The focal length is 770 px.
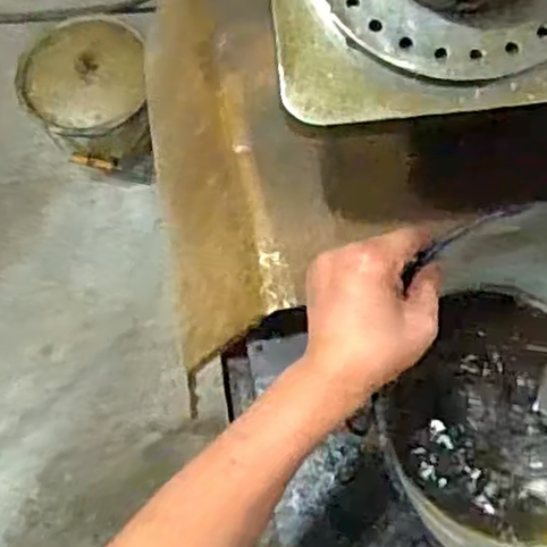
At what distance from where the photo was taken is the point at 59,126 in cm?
130.0

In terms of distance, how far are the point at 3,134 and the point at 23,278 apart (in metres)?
0.35

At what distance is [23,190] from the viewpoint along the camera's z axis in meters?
1.58

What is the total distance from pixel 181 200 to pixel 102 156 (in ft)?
2.23

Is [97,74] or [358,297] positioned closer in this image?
[358,297]

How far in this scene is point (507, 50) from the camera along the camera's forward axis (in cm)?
54.2

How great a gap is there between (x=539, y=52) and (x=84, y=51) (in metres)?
1.00

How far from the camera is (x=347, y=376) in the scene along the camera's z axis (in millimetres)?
450

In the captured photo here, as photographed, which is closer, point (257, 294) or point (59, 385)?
point (257, 294)

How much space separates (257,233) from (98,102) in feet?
2.42

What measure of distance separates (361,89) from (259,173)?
0.21 metres

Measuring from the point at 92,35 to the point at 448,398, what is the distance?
100.1 centimetres

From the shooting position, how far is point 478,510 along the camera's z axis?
592mm

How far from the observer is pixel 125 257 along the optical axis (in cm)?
155.2

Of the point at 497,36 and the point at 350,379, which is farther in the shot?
the point at 497,36

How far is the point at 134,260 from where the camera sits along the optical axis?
154.6cm

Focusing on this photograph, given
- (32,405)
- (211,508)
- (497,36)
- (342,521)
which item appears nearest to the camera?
(211,508)

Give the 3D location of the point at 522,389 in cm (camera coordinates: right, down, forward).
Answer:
(18.7, 8.7, 62.1)

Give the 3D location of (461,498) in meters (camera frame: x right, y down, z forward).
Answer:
(0.135, 0.164, 0.599)

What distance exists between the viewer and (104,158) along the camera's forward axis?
58.96 inches

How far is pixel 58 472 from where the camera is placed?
139.1cm

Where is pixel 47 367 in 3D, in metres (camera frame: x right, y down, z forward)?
(-0.453, 0.187, 1.525)

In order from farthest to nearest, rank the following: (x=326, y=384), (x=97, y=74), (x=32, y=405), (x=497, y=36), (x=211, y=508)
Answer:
(x=32, y=405) → (x=97, y=74) → (x=497, y=36) → (x=326, y=384) → (x=211, y=508)
